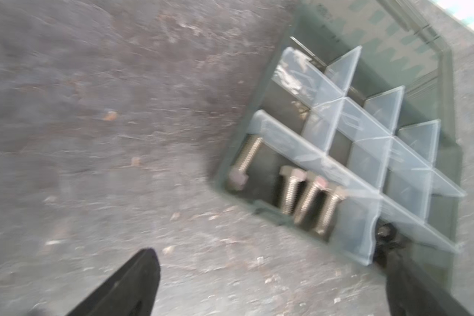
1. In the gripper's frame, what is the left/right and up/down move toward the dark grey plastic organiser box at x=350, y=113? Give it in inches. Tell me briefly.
You'd move 3.5 in to the right and 0.9 in down.
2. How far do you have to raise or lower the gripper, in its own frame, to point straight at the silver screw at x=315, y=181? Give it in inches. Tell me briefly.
The gripper should go 2.9 in down.
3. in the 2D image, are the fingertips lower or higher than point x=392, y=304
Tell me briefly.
In the 2D image, the fingertips appear higher than point x=392, y=304.
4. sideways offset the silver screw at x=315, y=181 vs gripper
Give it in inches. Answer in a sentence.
The arm's lateral step to align the jaws with the silver screw at x=315, y=181 is 1.9 in to the right.
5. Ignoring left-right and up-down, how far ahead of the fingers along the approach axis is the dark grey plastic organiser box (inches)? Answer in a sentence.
Moving straight along its axis, the tool tip reaches the level of the dark grey plastic organiser box after 7.0 in.
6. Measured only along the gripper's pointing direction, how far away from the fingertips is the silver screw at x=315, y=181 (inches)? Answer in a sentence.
The forward offset of the silver screw at x=315, y=181 from the gripper's fingertips along the tool axis is 5.5 in.
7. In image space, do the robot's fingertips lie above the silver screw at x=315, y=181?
No.
